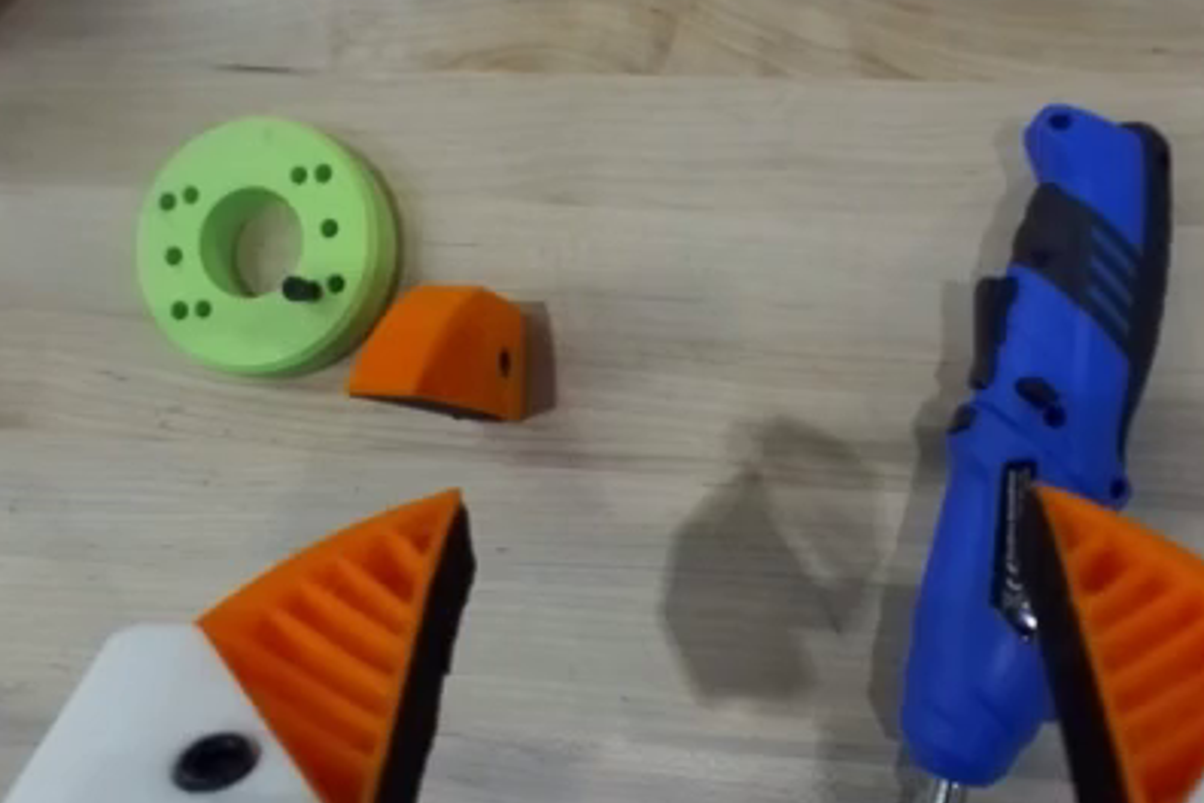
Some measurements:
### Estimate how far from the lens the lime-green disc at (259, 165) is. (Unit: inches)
about 14.9 inches

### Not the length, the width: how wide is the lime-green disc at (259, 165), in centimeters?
about 9.1 centimeters

